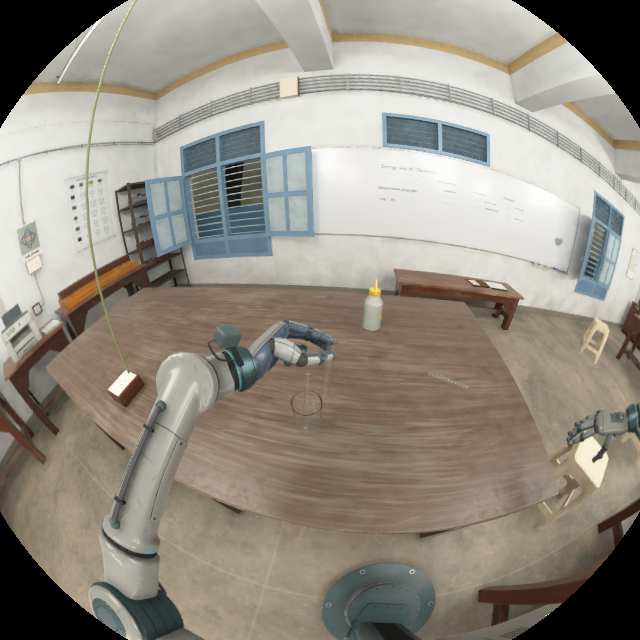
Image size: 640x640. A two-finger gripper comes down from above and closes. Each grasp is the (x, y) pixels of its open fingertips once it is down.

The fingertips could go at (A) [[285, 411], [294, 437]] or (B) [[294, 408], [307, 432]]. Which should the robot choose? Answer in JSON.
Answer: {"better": "B", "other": "slips"}

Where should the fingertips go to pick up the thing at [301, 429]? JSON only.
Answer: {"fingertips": [[288, 417], [324, 421]]}

